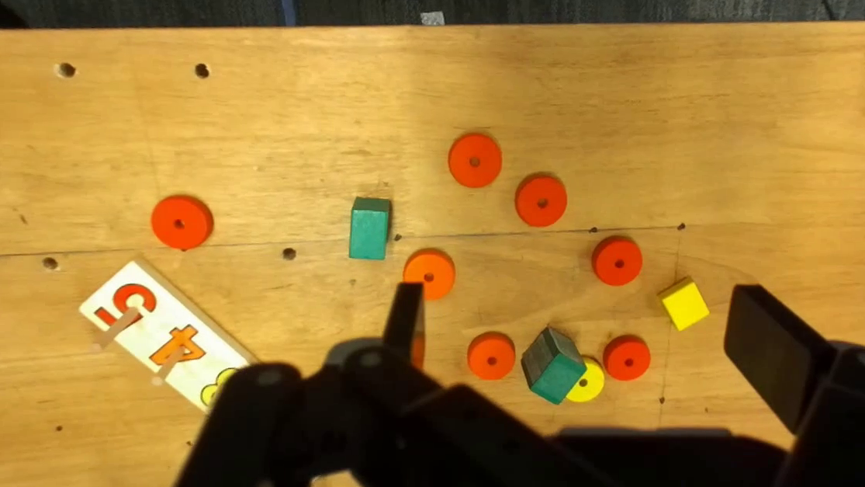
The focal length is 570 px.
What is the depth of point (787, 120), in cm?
41.2
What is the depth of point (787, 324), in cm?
13.3
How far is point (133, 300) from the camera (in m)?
0.392
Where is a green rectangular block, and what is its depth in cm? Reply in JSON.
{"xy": [371, 208], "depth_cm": 36.9}
